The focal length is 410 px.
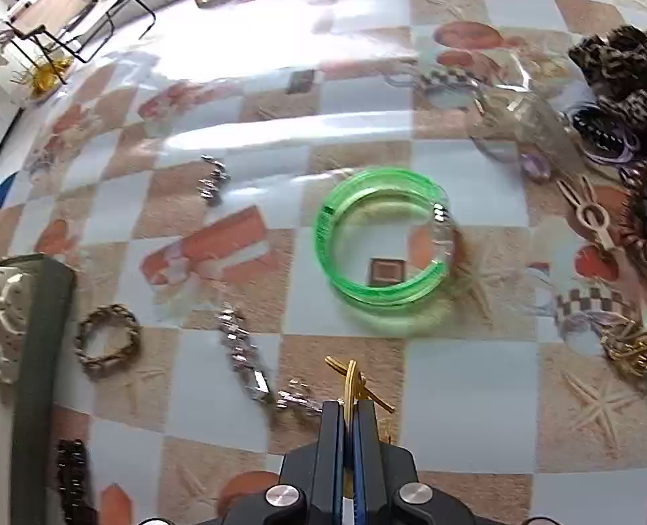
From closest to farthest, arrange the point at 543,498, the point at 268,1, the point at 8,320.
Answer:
the point at 543,498
the point at 8,320
the point at 268,1

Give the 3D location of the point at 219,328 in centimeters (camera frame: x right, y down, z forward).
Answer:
(-6.0, 3.7, 23.0)

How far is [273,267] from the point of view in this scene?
23.8 centimetres

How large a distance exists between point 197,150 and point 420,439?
0.254m

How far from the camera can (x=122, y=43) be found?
1.749 metres

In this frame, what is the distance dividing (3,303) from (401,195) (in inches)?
11.61

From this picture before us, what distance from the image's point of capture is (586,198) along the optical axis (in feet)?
0.650

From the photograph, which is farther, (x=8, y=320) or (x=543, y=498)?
(x=8, y=320)

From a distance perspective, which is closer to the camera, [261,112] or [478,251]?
[478,251]

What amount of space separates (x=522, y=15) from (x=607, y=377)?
293mm

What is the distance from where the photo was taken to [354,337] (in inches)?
8.14

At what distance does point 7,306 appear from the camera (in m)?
0.241

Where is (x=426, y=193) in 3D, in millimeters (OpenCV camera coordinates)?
(56, -39, 220)

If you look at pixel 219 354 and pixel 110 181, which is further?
pixel 110 181

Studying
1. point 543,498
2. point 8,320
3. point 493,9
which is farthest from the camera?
point 493,9

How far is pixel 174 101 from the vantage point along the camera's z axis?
33.9cm

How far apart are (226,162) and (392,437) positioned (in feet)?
0.700

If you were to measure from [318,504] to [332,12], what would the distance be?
14.93 inches

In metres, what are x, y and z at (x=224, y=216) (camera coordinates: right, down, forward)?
(-0.065, -0.031, 0.265)

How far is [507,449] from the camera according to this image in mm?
162

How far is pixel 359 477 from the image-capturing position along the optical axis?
8.1cm

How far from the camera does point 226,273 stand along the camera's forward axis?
245 mm

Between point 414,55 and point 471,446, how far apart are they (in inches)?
10.53
